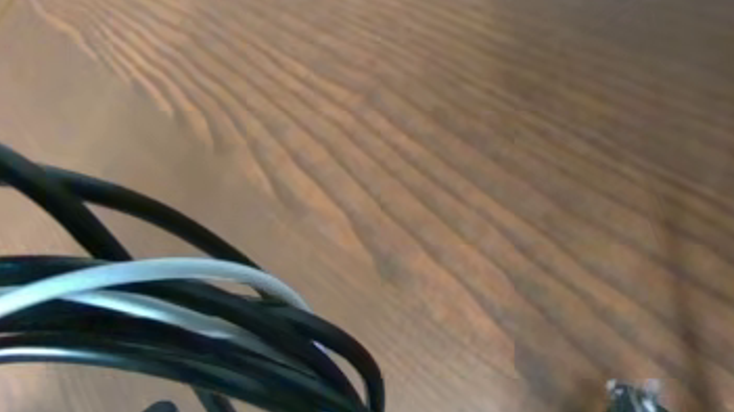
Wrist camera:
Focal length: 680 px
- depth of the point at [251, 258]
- 35.7 centimetres
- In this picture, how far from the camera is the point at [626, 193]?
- 24.7 centimetres
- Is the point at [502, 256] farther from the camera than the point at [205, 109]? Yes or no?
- no
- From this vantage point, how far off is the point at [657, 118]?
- 25.0 centimetres
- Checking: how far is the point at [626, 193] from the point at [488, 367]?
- 8.2 centimetres
